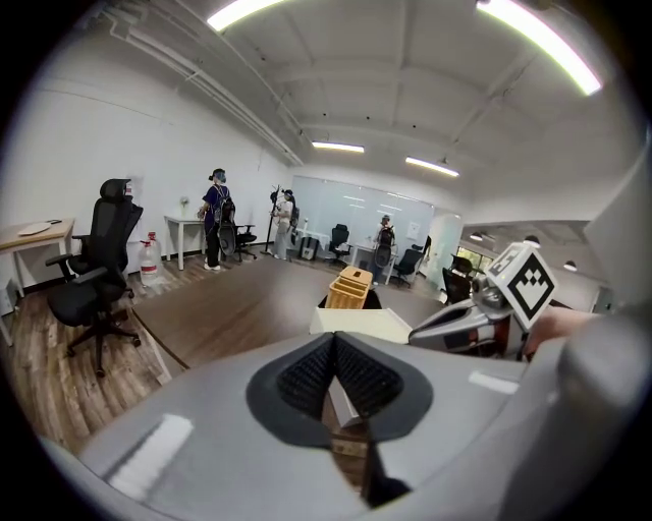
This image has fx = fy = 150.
How much more depth does the spot at [303, 193] have than the spot at [404, 138]?
=> Taking the spot at [404, 138] as the reference, the spot at [303, 193] is farther away by 1.49 m.
How much more depth does the spot at [357, 237] have than the spot at [218, 246]?
=> Taking the spot at [218, 246] as the reference, the spot at [357, 237] is farther away by 2.04 m.
Could you check which is nearer to the camera, the spot at [445, 191] or the spot at [421, 272]?
=> Comparing the spot at [445, 191] with the spot at [421, 272], the nearer to the camera is the spot at [445, 191].
The spot at [352, 234] is how far from the camera?
=> Measured from the camera, the spot at [352, 234] is 4.06 m away.
The spot at [218, 246] to the spot at [421, 272], how far?
=> The segment joining the spot at [218, 246] and the spot at [421, 272] has a length of 5.00 m.
Please estimate how far the spot at [404, 138] lies from the spot at [303, 193].
=> The actual distance between the spot at [404, 138] and the spot at [303, 193] is close to 2.98 m.
In three-dimensional space, how far apart are the spot at [357, 237] and the spot at [352, 234]?
=> The spot at [357, 237] and the spot at [352, 234] sit about 0.14 m from each other.
